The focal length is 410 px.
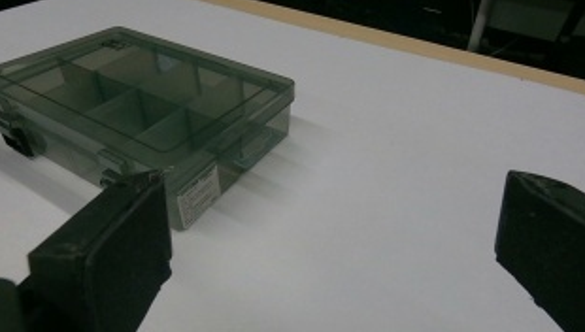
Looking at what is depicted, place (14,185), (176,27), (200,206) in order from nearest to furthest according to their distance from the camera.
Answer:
(200,206) → (14,185) → (176,27)

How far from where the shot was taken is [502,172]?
29.6 centimetres

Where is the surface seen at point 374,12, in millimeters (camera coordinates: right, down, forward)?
(395, -739, 1962)

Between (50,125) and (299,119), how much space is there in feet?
0.596

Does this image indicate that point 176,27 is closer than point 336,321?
No

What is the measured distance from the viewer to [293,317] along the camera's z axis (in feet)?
0.683

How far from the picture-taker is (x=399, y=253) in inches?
9.45

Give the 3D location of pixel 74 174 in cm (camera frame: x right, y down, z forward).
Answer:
(-15.3, 0.6, 28.9)

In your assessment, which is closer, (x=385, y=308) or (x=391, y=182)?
(x=385, y=308)

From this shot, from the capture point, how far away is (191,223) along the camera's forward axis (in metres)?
0.255

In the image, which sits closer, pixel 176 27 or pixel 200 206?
pixel 200 206

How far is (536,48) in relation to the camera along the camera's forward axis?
175.7 centimetres

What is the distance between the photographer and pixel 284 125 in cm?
31.5

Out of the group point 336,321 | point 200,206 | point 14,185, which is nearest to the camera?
point 336,321

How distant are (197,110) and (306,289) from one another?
0.149m

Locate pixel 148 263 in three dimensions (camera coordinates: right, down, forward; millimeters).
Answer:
(-28, 19, 80)

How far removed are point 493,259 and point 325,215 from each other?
102 mm

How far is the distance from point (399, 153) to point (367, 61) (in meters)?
0.158

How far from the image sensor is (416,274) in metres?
0.229

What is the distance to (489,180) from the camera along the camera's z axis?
0.951 feet

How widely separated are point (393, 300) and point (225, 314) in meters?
0.088

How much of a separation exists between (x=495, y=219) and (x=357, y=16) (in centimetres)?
191.0

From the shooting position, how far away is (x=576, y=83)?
17.71 inches
